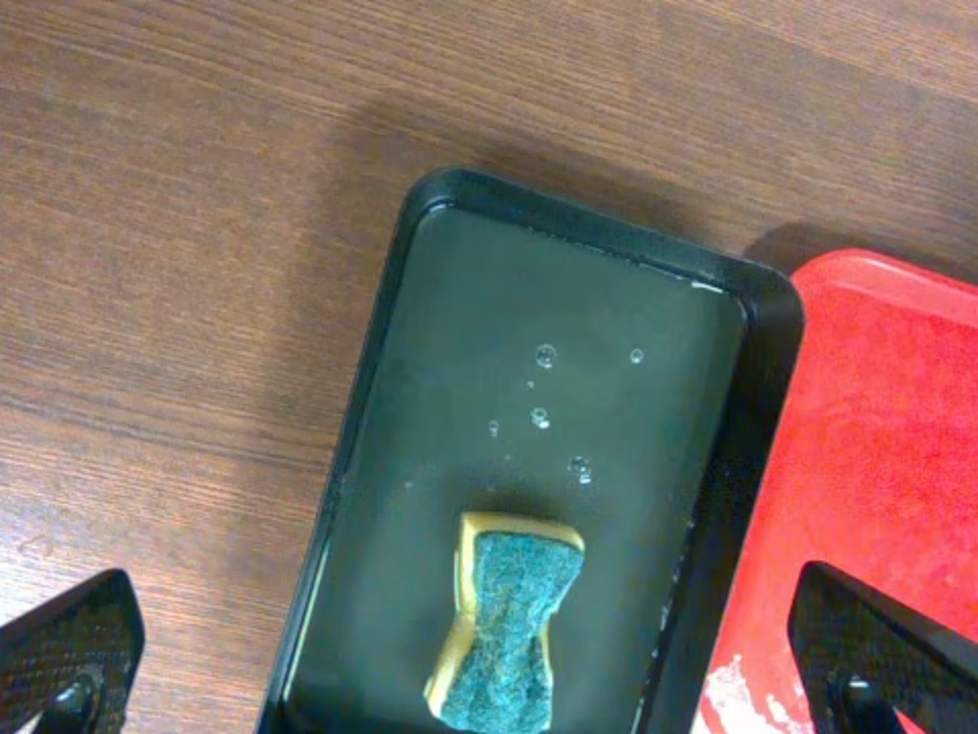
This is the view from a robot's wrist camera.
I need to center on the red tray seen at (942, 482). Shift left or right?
right
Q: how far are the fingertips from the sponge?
22.9 cm
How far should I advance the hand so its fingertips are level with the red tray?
22.1 cm
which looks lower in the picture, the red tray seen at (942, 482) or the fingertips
the fingertips
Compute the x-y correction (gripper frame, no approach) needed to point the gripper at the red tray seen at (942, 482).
25.4 cm to the right, then 13.9 cm down
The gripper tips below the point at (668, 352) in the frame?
yes
